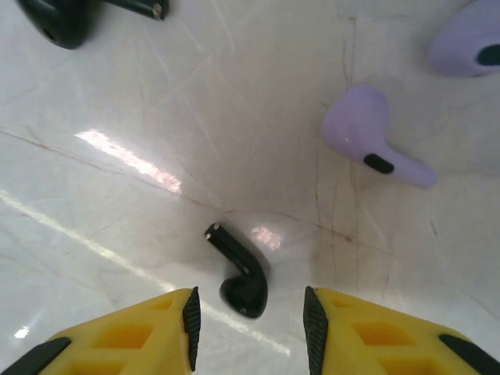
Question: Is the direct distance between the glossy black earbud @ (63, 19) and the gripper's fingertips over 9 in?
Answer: No

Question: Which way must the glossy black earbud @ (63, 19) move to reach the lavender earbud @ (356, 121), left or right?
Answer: Right

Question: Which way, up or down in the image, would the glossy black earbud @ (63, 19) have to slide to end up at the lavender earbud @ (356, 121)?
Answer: Down

